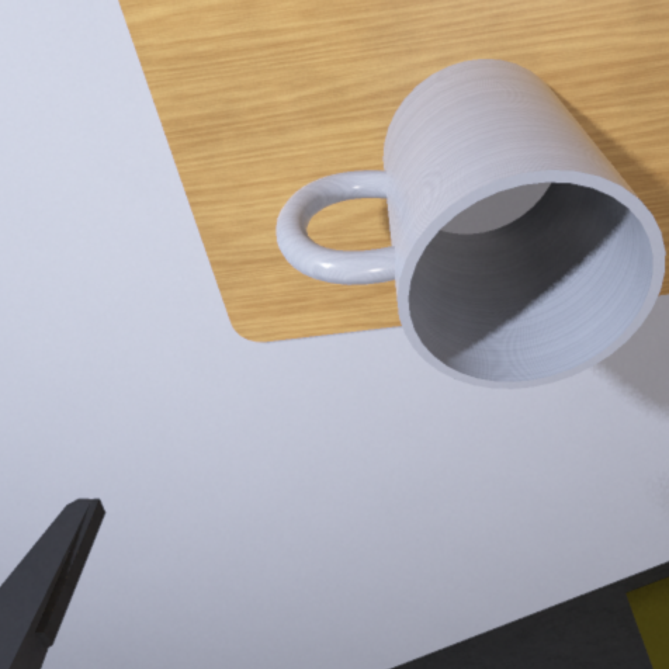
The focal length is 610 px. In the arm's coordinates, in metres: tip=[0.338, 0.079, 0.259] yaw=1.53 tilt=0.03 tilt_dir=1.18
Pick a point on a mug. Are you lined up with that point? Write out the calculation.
Mug: at (509, 252)
Going straight down, the gripper lands at: (383, 135)
Gap right in the image ≈ 0.050 m
Gap up in the image ≈ -0.037 m
Image right, in the arm's axes = (cos(yaw), sin(yaw)) = (cos(1.53), sin(1.53)) = (0.041, 0.999)
Image up, in the arm's axes = (-sin(yaw), cos(yaw)) = (-0.999, 0.041)
Move = gap right × image right + gap up × image up = 0.050 × (0.041, 0.999) + (-0.037) × (-0.999, 0.041) = (0.039, 0.048) m
Goal = tip + move = (0.338, 0.079) + (0.039, 0.048) = (0.377, 0.127) m
Distance to move = √(0.039² + 0.048²) = 0.062 m
Lined up (within 0.02 m)? 0.062 ≥ 0.02, so no
